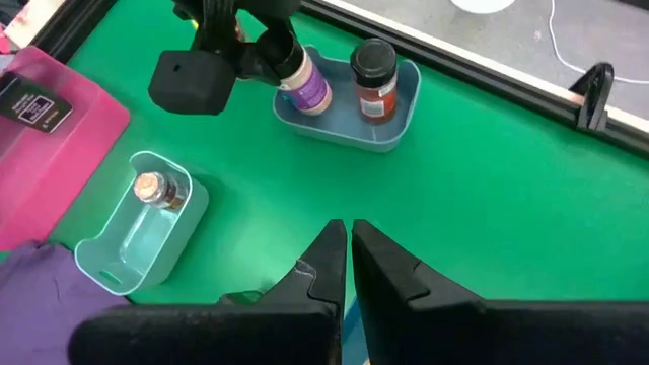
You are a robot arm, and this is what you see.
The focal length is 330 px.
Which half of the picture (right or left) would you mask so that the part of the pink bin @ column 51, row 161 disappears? left
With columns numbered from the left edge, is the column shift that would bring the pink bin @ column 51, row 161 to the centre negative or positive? positive
